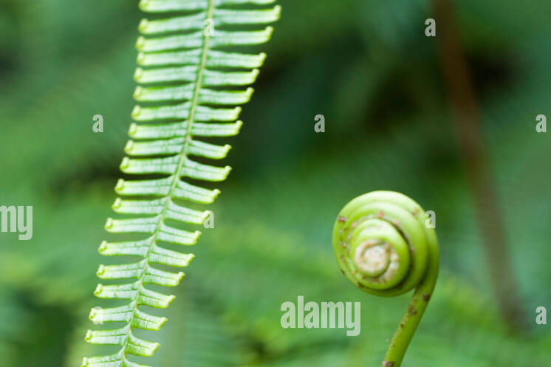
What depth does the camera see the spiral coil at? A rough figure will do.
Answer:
About 0.25 m
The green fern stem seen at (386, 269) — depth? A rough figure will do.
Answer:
About 0.25 m
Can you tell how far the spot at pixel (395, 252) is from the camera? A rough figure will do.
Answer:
About 0.25 m
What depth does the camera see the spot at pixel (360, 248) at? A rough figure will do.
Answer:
About 0.25 m
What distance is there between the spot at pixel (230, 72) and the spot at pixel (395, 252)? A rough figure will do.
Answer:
About 0.09 m
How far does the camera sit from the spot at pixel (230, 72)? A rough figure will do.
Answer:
About 0.31 m
